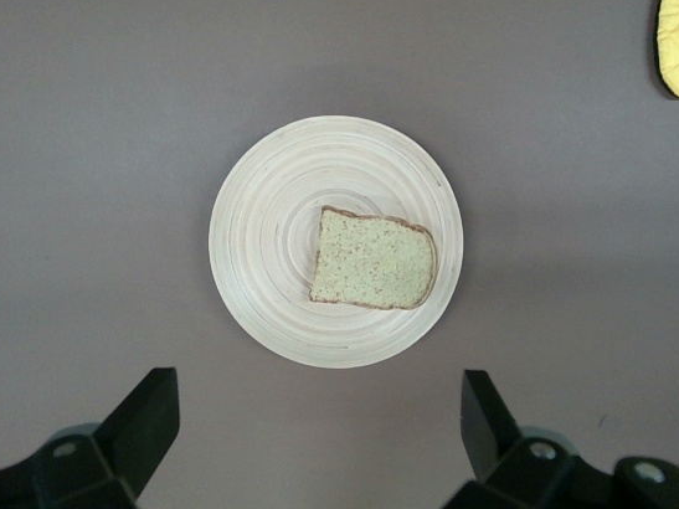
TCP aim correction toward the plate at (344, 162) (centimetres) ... right by 0.3; up by 9.1
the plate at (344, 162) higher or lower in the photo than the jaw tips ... higher
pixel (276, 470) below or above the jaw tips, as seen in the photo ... below
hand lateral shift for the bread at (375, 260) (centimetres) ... right by 4.0
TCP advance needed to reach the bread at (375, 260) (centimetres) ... 41.6
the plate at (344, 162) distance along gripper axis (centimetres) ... 42.8
